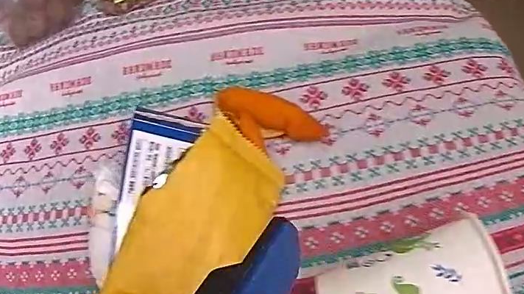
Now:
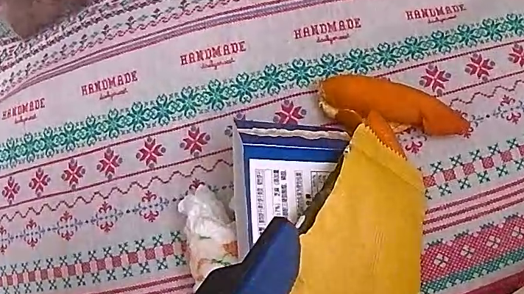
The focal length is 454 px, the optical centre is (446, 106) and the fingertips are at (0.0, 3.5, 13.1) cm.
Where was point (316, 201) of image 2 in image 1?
[170, 169]
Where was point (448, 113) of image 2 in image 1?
[313, 123]
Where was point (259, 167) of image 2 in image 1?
[140, 137]
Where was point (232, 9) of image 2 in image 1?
[166, 34]
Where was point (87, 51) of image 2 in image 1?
[59, 59]
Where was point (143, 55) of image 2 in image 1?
[97, 65]
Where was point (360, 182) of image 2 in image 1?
[209, 162]
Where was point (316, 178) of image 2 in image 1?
[180, 153]
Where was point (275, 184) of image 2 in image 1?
[149, 152]
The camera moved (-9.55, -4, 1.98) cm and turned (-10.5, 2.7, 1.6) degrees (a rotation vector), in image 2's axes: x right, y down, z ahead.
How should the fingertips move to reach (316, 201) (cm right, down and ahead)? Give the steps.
In image 1: (170, 169)
Lens distortion: too large to triangulate
Estimated depth ≈ 17.6 cm
Right of the camera ≈ -5.3 cm
Down from the camera ≈ 3.8 cm
From the fingertips = (right, down, depth) − fingertips = (-5.3, 3.8, 17.6) − (0.0, 3.5, 13.1) = (-5.3, 0.3, 4.5) cm
Between the fingers? no
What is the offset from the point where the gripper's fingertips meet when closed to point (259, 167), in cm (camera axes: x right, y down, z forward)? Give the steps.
In image 1: (140, 137)
Lens distortion: too large to triangulate
Estimated depth ≈ 17.0 cm
Right of the camera ≈ -7.5 cm
Down from the camera ≈ 2.4 cm
From the fingertips = (right, down, depth) − fingertips = (-7.5, 2.4, 17.0) − (0.0, 3.5, 13.1) = (-7.5, -1.1, 3.9) cm
Between the fingers? no
